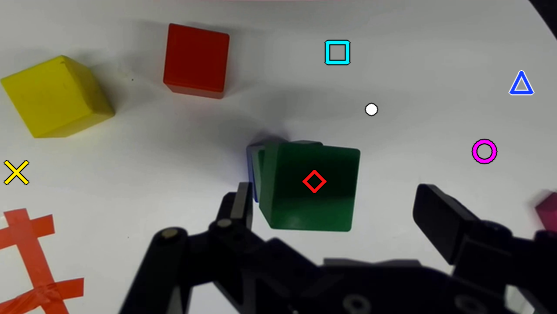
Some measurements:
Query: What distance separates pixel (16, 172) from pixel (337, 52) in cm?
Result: The vector from pixel (16, 172) to pixel (337, 52) has a length of 33.5 cm.
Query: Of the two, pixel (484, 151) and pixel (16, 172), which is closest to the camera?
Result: The nearer to the camera, of pixel (484, 151) and pixel (16, 172), is pixel (16, 172).
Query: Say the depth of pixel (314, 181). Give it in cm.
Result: Pixel (314, 181) is at a depth of 17.0 cm.
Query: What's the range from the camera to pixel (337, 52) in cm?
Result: Seen from the camera, pixel (337, 52) lies at a depth of 32.3 cm.
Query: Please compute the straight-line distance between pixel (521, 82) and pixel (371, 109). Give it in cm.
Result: A string stretched from pixel (521, 82) to pixel (371, 109) would measure 20.2 cm.
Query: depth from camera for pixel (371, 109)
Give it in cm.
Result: Pixel (371, 109) lies at roughly 33.5 cm from the camera.
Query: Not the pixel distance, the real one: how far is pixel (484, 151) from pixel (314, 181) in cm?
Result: Straight-line distance, pixel (484, 151) to pixel (314, 181): 30.9 cm.
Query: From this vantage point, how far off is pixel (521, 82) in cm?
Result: The depth at pixel (521, 82) is 36.9 cm.
